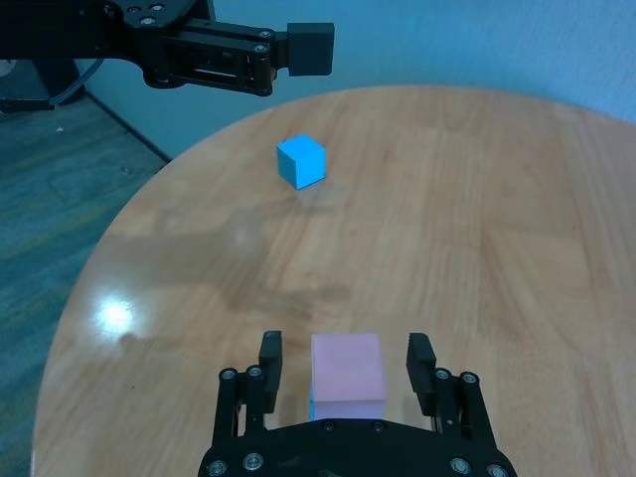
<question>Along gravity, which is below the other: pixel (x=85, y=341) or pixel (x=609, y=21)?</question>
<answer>Pixel (x=85, y=341)</answer>
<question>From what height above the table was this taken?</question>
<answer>8.6 inches</answer>
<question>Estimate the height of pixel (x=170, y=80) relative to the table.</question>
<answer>5.9 inches</answer>
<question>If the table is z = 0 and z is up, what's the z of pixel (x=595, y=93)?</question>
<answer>0.7 inches</answer>
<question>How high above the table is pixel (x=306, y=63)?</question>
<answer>6.1 inches</answer>
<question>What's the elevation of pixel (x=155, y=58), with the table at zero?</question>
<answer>6.3 inches</answer>
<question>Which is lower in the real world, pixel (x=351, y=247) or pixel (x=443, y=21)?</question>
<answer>Pixel (x=351, y=247)</answer>
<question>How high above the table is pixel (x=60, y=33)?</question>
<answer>6.4 inches</answer>
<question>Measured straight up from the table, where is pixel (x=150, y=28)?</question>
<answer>6.7 inches</answer>
